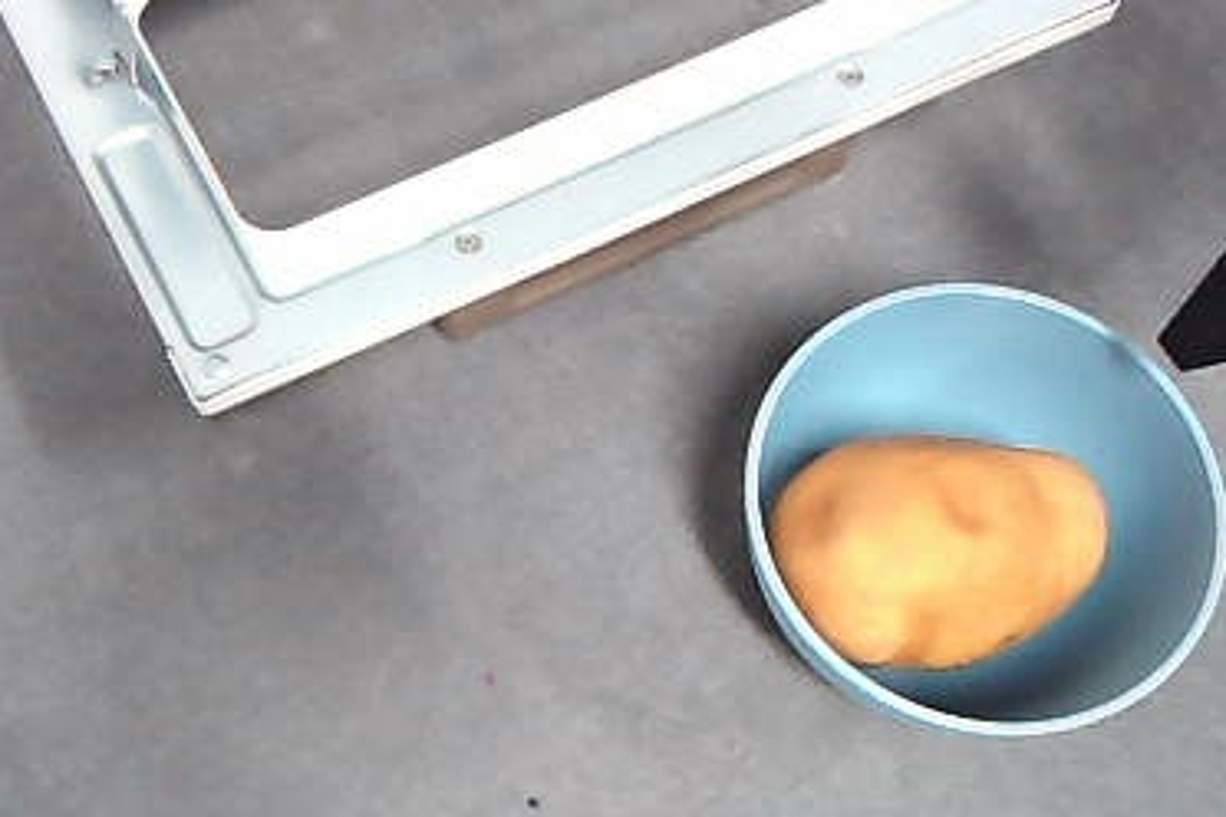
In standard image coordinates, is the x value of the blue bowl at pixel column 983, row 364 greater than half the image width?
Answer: yes
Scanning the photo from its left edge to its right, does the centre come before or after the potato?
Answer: before
